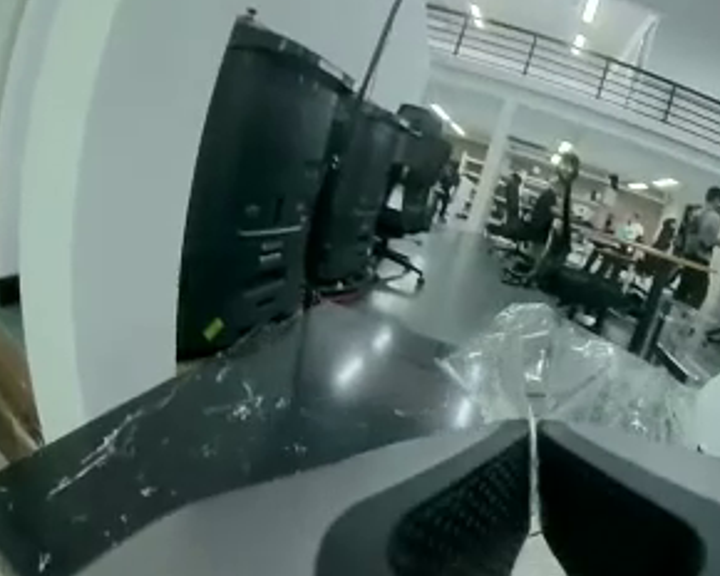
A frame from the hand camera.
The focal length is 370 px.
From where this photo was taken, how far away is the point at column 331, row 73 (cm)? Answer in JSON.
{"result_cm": 109.0}
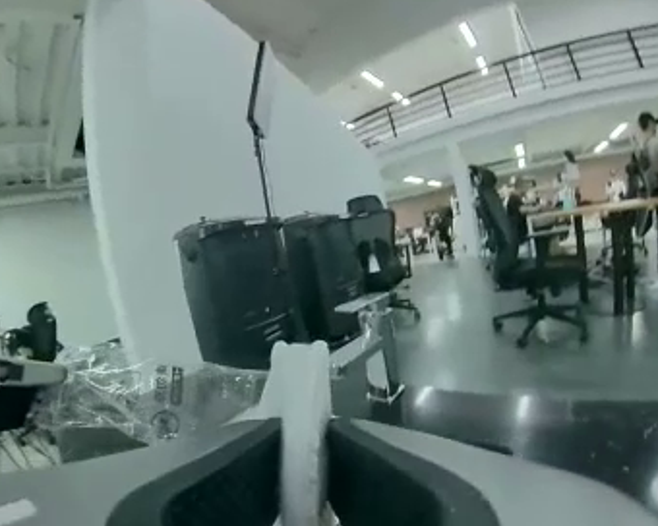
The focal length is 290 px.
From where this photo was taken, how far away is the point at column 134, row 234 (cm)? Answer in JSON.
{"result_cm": 90.7}
